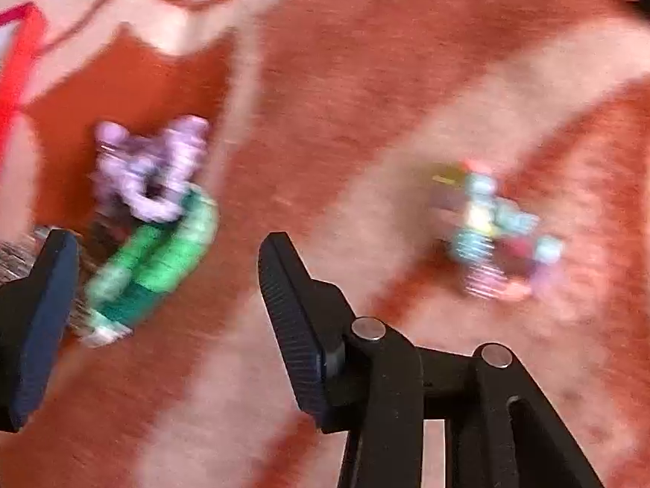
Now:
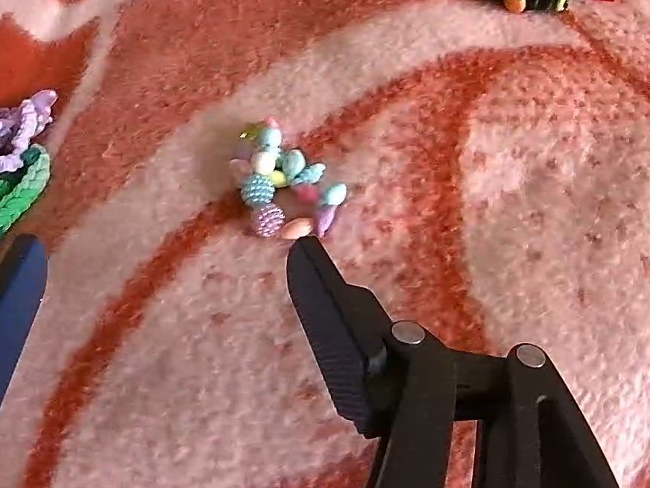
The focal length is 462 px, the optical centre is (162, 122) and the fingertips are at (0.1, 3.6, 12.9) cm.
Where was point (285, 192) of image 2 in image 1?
[495, 246]
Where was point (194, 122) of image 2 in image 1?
[382, 162]
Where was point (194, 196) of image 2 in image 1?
[394, 251]
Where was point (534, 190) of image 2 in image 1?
out of view
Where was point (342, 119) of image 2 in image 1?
[538, 159]
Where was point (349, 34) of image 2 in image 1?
[528, 58]
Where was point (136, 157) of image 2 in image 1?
[319, 202]
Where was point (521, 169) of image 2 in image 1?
out of view
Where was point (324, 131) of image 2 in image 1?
[522, 173]
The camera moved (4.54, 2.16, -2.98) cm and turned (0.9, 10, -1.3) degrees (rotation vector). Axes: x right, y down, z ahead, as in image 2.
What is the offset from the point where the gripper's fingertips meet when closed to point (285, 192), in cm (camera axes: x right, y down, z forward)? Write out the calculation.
Same point in image 1: (495, 246)
Lens distortion: too large to triangulate
Estimated depth ≈ 17.9 cm
Right of the camera ≈ 5.0 cm
Down from the camera ≈ 2.8 cm
From the fingertips = (right, down, depth) - fingertips = (5.0, 2.8, 17.9) - (0.1, 3.6, 12.9) = (4.9, -0.8, 5.0) cm
Between the fingers? no
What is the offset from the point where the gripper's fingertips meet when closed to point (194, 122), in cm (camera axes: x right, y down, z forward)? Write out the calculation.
Same point in image 1: (382, 162)
Lens distortion: too large to triangulate
Estimated depth ≈ 22.6 cm
Right of the camera = (x - centre x) × depth / focal length = (194 - 162) × 22.6 / 462 = 1.6 cm
Down from the camera = (y - centre y) × depth / focal length = (122 - 122) × 22.6 / 462 = 0.0 cm
From the fingertips = (right, down, depth) - fingertips = (1.6, 0.0, 22.6) - (0.1, 3.6, 12.9) = (1.5, -3.6, 9.7) cm
Between the fingers? no
